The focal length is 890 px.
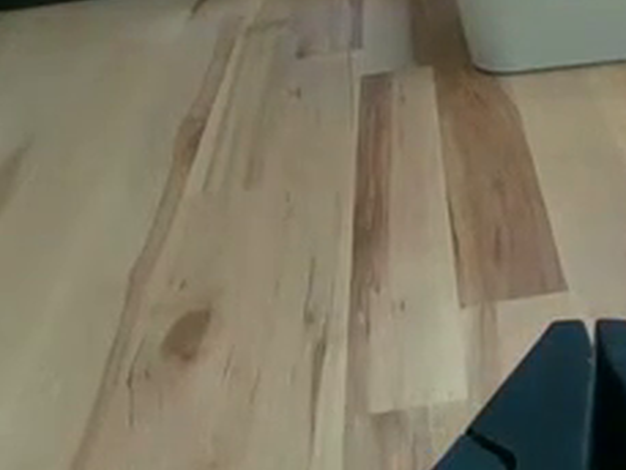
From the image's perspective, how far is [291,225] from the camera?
42.4cm

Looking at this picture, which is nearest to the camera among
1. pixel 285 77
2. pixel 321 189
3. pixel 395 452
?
pixel 395 452

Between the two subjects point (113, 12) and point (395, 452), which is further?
point (113, 12)

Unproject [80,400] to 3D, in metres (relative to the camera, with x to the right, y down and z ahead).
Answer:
(-0.083, 0.061, 0.358)

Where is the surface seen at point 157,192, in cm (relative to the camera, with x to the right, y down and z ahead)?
(-7.5, -2.2, 47.5)

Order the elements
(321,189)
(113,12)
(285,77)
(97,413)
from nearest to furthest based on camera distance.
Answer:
1. (97,413)
2. (321,189)
3. (285,77)
4. (113,12)

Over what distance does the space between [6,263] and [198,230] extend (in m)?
0.09

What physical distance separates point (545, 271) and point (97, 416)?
0.581 feet

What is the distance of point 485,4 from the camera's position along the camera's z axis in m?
0.48

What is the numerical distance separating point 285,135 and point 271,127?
0.01 m

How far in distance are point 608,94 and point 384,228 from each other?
0.16m

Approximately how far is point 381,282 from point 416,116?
0.476 ft

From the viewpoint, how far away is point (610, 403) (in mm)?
81

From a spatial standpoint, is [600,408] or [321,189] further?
[321,189]

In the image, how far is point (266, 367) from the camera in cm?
34.7

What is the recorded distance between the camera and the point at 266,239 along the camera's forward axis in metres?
0.42

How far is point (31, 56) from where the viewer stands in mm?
676

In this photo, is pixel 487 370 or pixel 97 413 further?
pixel 97 413

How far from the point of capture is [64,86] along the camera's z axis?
617 mm

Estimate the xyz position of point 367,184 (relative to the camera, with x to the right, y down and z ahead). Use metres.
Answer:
(0.028, -0.025, 0.439)

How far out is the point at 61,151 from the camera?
0.54 meters

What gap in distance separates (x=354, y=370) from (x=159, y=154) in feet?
0.73

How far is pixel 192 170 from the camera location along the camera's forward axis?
486 millimetres
